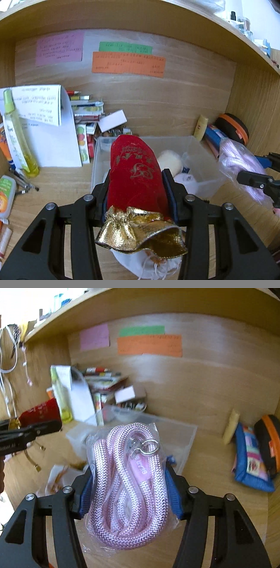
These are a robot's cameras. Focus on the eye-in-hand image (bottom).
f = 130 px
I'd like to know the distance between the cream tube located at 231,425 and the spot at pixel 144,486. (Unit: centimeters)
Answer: Approximately 31.9 centimeters.
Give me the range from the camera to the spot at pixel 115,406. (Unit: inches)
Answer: The camera is 16.2 inches from the spot at pixel 115,406.
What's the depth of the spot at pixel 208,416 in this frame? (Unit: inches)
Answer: The spot at pixel 208,416 sits about 14.5 inches away.
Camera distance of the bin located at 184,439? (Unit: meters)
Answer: Depth: 0.305 meters.
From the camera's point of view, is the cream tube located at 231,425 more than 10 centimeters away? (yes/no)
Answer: Yes.
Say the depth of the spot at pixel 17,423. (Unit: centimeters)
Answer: Its depth is about 12.8 centimeters.
